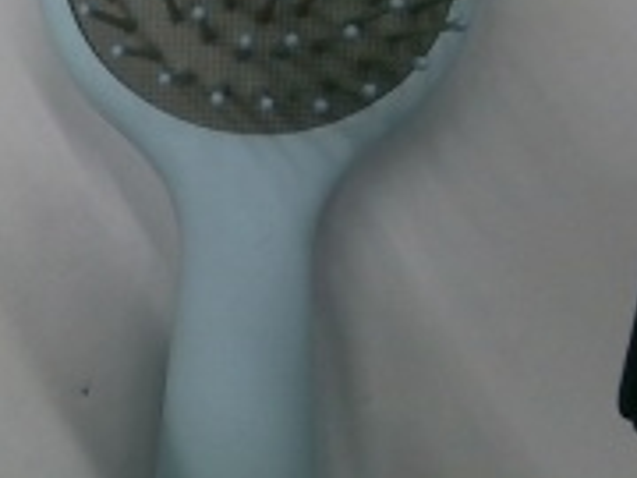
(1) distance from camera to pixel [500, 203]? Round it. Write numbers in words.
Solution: fourteen centimetres
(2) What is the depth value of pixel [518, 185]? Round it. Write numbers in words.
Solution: fourteen centimetres
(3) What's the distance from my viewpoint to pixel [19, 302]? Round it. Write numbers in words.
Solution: thirteen centimetres
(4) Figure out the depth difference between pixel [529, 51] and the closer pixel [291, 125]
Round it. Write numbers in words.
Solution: two centimetres
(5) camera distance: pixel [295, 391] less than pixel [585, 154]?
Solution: yep
